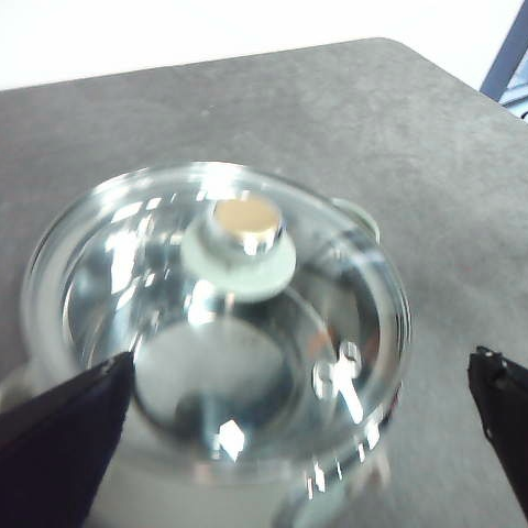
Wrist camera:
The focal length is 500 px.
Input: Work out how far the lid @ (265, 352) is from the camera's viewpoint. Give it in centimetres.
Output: 44.9 cm from the camera.
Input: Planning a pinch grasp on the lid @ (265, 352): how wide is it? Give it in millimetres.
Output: Best guess: 238 mm.
